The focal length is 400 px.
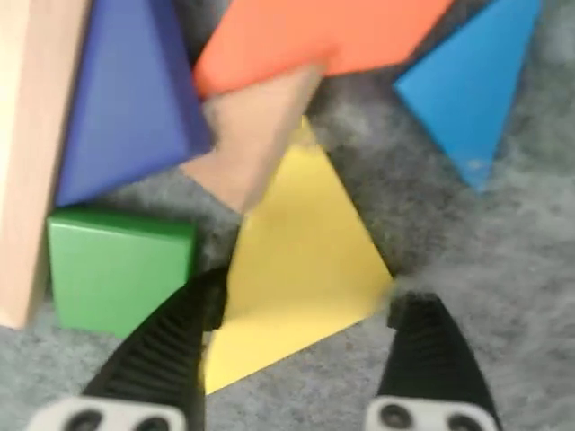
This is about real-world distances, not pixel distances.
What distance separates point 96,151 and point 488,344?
0.125 m

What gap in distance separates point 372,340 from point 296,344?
1.01 inches

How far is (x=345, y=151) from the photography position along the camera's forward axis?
0.102 metres

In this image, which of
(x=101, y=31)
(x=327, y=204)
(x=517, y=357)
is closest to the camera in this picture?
(x=101, y=31)

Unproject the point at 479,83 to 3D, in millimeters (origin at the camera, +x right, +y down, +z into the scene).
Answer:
(40, -29, 89)

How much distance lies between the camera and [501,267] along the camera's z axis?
0.116m

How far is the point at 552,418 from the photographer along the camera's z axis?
0.144 m

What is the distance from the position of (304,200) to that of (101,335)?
8.4 cm

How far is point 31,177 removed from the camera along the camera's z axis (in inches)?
3.78

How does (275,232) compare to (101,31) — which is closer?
(101,31)

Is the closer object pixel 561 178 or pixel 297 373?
pixel 561 178

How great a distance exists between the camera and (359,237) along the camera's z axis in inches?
4.23

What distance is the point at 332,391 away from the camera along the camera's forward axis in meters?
0.141

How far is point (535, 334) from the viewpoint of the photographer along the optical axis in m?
0.127

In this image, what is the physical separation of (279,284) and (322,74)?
5.6cm

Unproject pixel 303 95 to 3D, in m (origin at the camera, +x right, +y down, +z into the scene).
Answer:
(0.002, -0.026, 0.088)

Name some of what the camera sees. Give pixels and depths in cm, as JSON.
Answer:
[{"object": "green square", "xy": [118, 270], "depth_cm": 10.8}, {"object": "yellow triangle", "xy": [301, 260], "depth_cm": 10.8}]

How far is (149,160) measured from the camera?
3.45 inches
